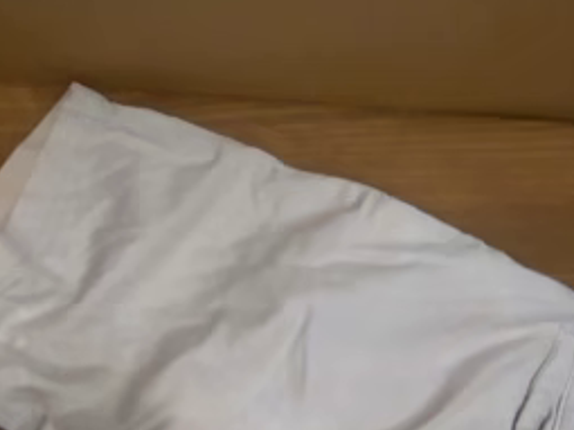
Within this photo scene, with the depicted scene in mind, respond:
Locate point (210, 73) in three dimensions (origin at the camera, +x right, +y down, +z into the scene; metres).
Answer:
(-0.060, -0.107, 0.567)

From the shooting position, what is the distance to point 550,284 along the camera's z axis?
591 millimetres

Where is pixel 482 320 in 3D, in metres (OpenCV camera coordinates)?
(0.141, 0.080, 0.574)

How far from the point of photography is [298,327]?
1.758 feet

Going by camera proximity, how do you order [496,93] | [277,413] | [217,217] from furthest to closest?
[496,93] → [217,217] → [277,413]

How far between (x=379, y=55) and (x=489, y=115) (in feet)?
0.464

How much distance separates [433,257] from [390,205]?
0.050 m

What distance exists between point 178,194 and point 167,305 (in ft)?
0.287

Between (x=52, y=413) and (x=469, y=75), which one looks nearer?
(x=52, y=413)

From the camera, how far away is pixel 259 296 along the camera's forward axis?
539 mm

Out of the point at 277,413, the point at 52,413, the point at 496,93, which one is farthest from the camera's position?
the point at 496,93

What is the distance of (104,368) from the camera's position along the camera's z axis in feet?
1.608

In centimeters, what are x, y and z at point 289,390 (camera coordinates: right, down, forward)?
(0.0, 12.4, 51.7)

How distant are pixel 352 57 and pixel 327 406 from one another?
9.89 inches

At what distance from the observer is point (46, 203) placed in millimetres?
519

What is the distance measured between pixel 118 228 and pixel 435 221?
0.239 m

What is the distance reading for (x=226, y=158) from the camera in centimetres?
57.3

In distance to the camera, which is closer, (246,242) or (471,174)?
(246,242)

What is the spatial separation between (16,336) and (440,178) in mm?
351

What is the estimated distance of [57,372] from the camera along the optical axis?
1.577ft

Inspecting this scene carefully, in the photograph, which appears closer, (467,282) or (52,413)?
(52,413)

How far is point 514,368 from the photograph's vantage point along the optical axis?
56.4 cm

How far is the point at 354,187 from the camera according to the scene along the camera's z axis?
23.02 inches
